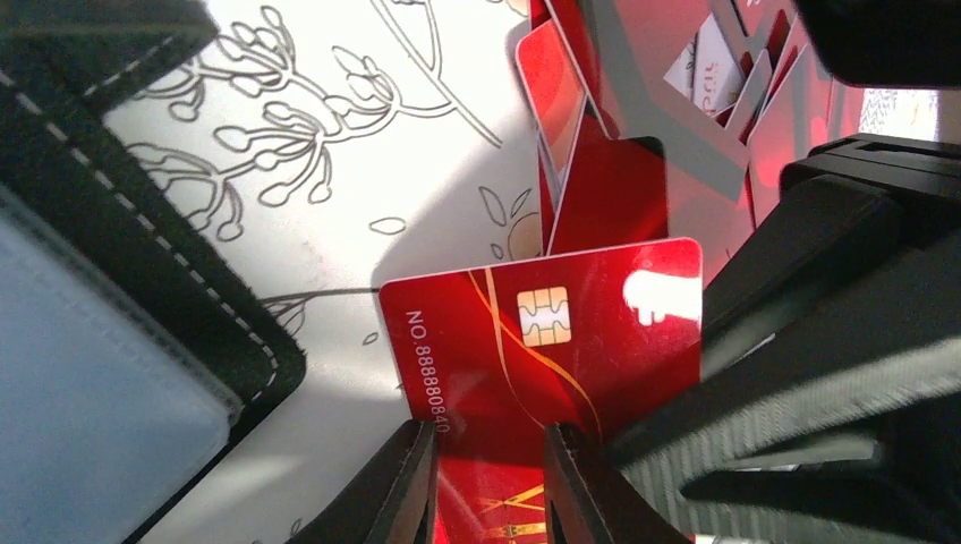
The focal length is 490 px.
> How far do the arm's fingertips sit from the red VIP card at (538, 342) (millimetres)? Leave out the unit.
25
